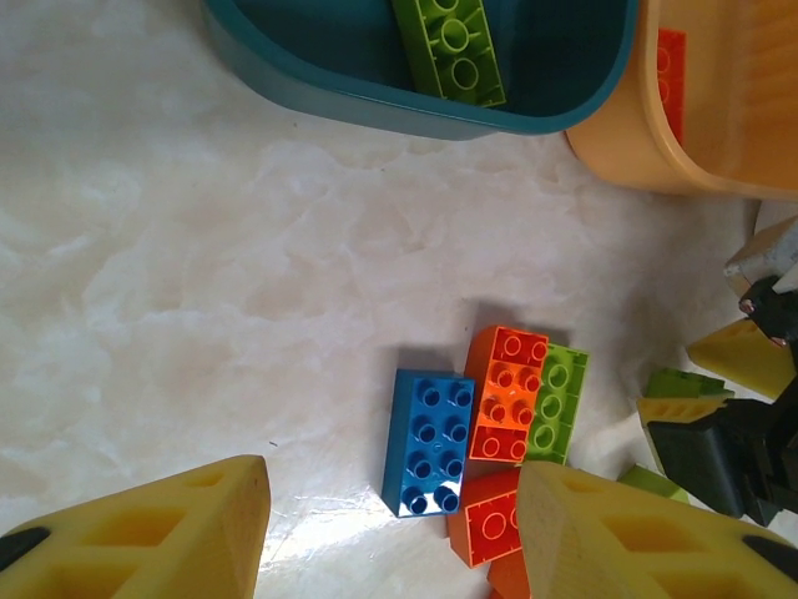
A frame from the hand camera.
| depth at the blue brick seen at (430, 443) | 21.9 centimetres. |
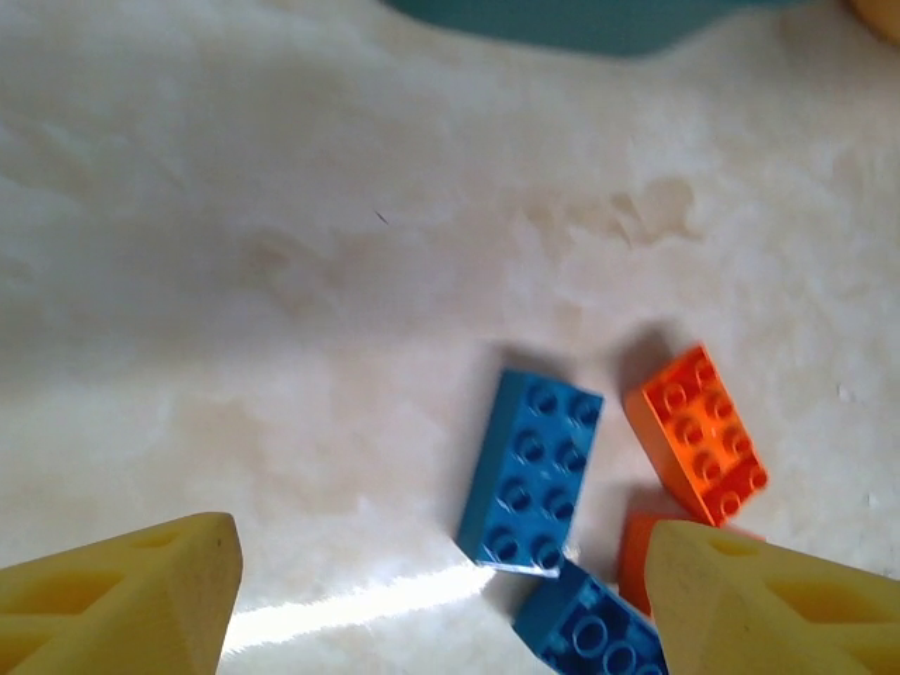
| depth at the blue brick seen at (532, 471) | 18.0 centimetres. |
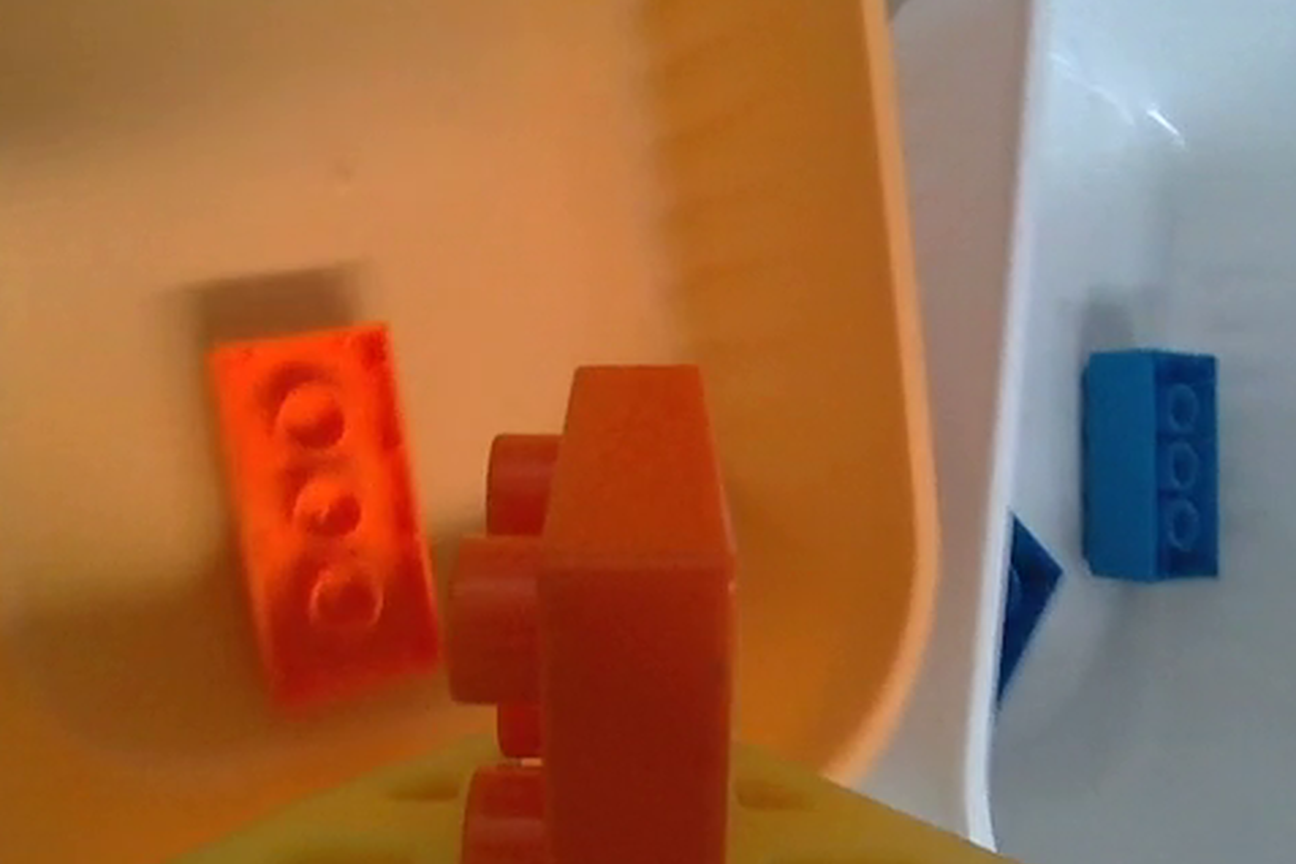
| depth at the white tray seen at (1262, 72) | 30.7 centimetres. |
